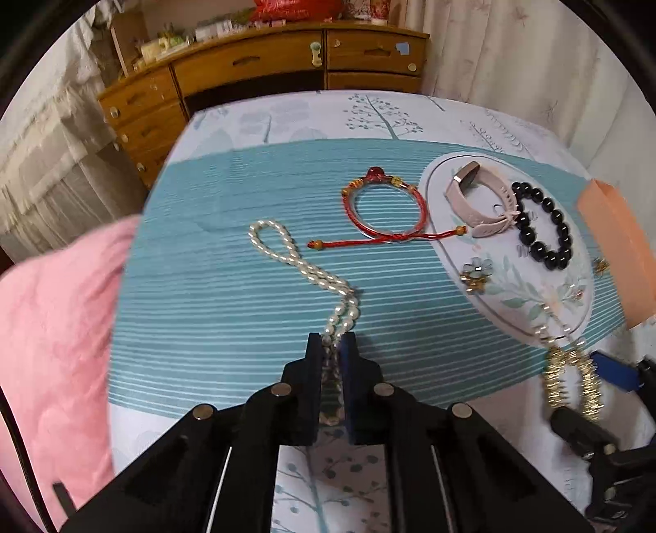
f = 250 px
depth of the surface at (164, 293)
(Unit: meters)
About 0.143m.
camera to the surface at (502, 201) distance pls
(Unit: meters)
About 0.176m.
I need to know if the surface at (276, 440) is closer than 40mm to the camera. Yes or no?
No.
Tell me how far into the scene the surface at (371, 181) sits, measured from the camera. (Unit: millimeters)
About 176mm.
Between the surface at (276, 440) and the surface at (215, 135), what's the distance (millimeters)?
About 289mm.
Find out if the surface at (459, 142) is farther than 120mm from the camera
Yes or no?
Yes.
